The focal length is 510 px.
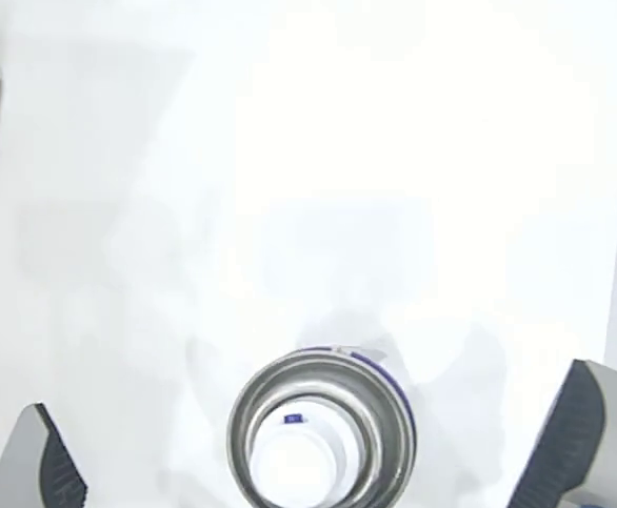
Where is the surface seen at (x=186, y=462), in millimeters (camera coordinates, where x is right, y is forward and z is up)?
(-57, 210, -93)

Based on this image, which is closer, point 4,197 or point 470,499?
point 470,499

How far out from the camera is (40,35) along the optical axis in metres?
0.250

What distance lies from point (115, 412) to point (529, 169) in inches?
7.92

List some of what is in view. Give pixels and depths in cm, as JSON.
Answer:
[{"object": "table", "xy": [295, 107], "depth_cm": 22.0}]

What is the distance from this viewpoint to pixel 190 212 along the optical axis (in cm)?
22.3

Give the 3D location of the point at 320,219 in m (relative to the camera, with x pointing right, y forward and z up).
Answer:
(0.002, 0.212, 0.011)

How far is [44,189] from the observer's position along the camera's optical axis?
24.0cm

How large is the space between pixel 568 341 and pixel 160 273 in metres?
0.169

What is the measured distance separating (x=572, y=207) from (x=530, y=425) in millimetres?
85

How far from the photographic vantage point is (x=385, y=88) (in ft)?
0.701

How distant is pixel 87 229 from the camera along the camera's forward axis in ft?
0.764

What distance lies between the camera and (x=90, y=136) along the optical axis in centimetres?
23.8

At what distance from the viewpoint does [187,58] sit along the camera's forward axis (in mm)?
233

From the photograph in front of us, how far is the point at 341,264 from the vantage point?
20.8 centimetres

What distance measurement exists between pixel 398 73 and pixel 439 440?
147 mm
